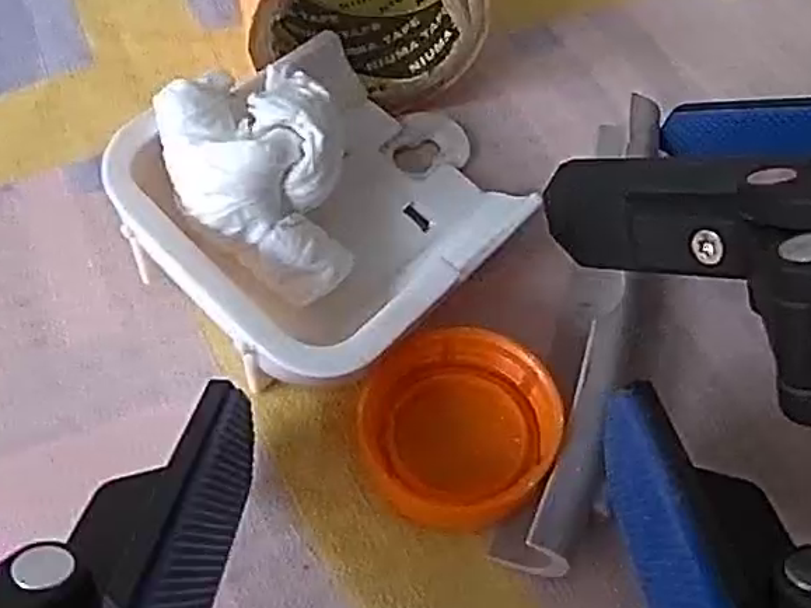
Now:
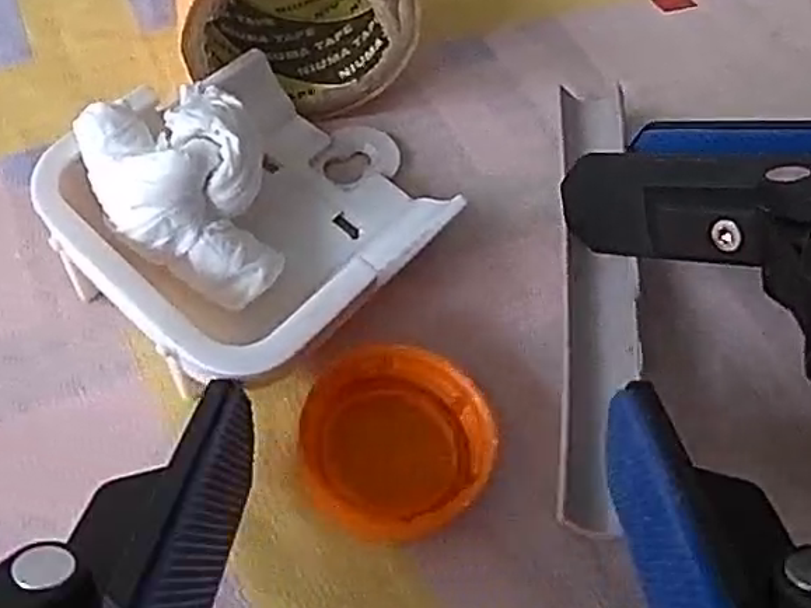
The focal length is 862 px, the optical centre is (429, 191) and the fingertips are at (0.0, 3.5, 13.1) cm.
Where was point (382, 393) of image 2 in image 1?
[453, 382]
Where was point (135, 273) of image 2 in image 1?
[213, 267]
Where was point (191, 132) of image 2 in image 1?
[274, 121]
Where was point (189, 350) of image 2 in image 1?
[269, 348]
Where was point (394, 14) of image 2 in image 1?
[463, 4]
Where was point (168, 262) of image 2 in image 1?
[239, 252]
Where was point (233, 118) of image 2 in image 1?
[318, 110]
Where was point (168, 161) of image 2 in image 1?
[248, 151]
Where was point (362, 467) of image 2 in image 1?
[433, 460]
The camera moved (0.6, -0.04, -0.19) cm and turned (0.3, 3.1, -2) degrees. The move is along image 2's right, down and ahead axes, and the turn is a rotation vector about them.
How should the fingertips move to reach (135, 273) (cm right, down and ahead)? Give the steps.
Same point in image 1: (213, 267)
Lens distortion: too large to triangulate
Estimated depth ≈ 12.5 cm
Right of the camera ≈ -4.5 cm
Down from the camera ≈ 1.2 cm
Offset = (right, down, depth) − fingertips = (-4.5, 1.2, 12.5) − (0.0, 3.5, 13.1) = (-4.5, -2.3, -0.6) cm
Between the fingers? no
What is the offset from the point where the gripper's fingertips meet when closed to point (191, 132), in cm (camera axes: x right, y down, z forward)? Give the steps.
Same point in image 1: (274, 121)
Lens distortion: too large to triangulate
Estimated depth ≈ 13.4 cm
Right of the camera = (x − centre x) × depth / focal length = (191 − 429) × 13.4 / 862 = -3.7 cm
Down from the camera = (y − centre y) × depth / focal length = (132 − 191) × 13.4 / 862 = -0.9 cm
Offset = (right, down, depth) − fingertips = (-3.7, -0.9, 13.4) − (0.0, 3.5, 13.1) = (-3.7, -4.4, 0.3) cm
Between the fingers? no
